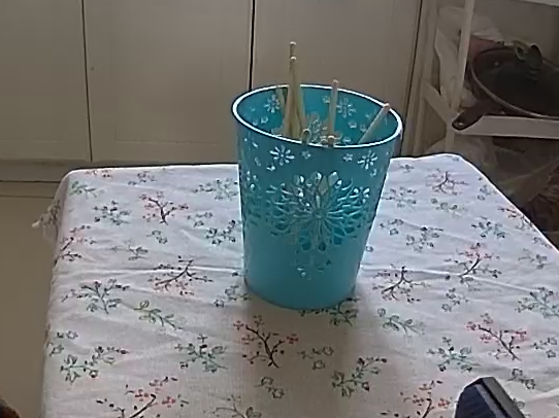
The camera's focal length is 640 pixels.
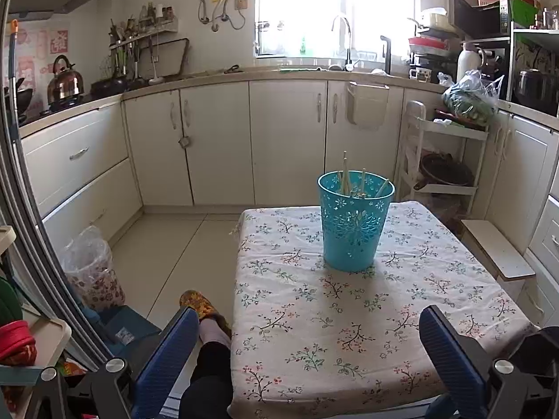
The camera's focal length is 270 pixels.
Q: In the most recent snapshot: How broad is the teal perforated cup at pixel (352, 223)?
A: about 117 mm
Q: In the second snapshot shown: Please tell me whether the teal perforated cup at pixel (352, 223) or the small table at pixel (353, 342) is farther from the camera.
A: the teal perforated cup
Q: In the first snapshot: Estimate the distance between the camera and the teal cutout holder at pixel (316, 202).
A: about 468 mm
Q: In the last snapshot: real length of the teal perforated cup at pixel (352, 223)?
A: about 196 mm
